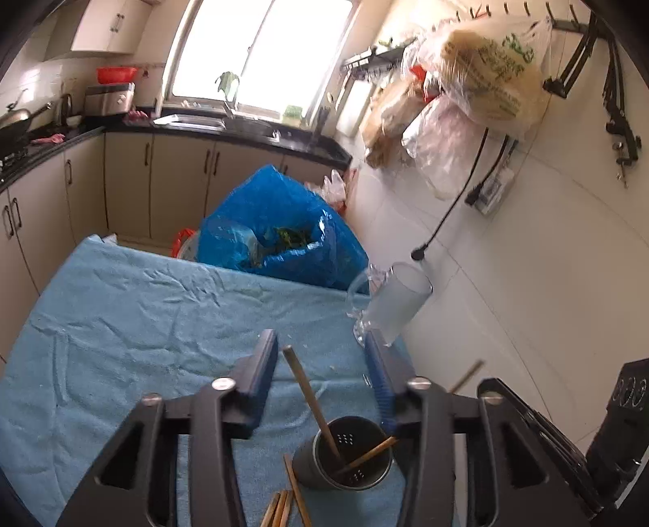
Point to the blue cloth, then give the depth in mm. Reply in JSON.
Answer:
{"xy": [133, 325], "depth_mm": 287}

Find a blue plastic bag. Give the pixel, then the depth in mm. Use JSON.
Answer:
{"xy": [280, 227], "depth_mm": 736}

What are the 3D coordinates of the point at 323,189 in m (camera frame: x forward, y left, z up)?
(1.125, 0.003, 0.342)

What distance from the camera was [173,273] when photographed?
0.397 metres

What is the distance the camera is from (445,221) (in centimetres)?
57.2

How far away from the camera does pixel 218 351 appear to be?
12.68 inches

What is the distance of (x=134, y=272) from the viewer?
358 millimetres

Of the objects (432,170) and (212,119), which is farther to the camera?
(212,119)

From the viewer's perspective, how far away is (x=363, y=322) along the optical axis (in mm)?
432

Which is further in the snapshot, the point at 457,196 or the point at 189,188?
the point at 189,188

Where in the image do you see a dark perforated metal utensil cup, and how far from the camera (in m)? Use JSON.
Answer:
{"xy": [347, 456], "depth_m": 0.209}

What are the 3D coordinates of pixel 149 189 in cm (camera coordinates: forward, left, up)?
(113.6, 100.1, 43.6)

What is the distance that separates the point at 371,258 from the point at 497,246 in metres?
0.518

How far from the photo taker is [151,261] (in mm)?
393

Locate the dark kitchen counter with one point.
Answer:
(297,140)

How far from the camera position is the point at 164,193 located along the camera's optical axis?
1.177 m

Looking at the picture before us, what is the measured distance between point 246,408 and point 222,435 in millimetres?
15

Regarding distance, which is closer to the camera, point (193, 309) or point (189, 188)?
point (193, 309)

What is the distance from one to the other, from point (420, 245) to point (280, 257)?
0.352 m

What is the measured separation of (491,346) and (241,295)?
0.483 metres

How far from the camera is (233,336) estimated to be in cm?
35.4
